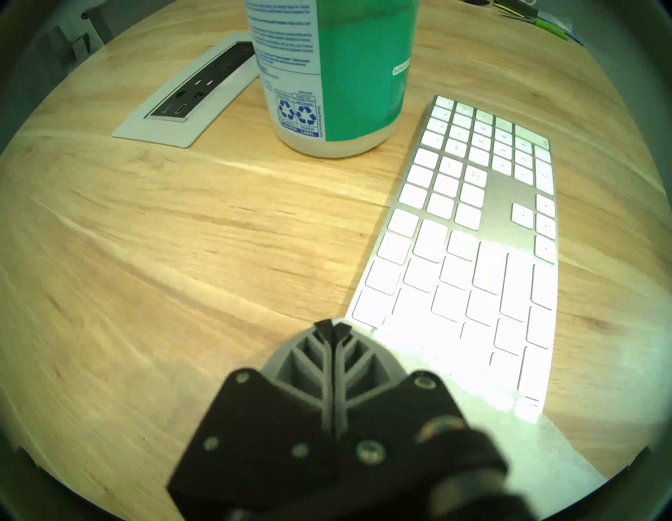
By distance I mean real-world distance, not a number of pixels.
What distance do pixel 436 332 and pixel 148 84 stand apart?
41.9 cm

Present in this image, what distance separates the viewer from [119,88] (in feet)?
0.92

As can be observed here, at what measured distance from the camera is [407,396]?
0.226ft

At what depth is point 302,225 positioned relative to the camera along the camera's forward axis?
0.17m

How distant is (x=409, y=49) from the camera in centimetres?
14.1

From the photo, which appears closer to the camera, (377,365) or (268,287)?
(377,365)

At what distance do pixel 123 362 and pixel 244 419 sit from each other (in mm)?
123

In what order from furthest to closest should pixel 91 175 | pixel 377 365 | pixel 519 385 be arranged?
pixel 91 175, pixel 519 385, pixel 377 365

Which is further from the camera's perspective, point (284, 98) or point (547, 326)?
point (284, 98)

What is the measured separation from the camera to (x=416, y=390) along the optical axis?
71 mm

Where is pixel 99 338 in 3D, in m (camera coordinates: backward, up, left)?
(-0.134, -0.050, 0.147)

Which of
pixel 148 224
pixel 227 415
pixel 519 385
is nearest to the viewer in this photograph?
pixel 227 415

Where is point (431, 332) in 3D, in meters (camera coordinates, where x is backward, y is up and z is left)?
(-0.127, -0.038, -0.050)

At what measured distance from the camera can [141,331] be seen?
137mm

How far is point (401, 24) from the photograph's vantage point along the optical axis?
11.9 cm

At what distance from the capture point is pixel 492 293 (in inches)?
5.33

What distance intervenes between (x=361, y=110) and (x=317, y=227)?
8.0cm

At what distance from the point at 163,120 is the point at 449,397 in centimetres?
31.3

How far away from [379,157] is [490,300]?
0.13 meters

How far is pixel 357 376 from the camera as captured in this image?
85 mm

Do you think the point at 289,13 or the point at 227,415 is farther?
the point at 289,13

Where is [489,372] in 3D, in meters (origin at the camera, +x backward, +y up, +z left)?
(-0.118, -0.057, -0.078)

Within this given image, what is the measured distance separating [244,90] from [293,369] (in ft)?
0.90
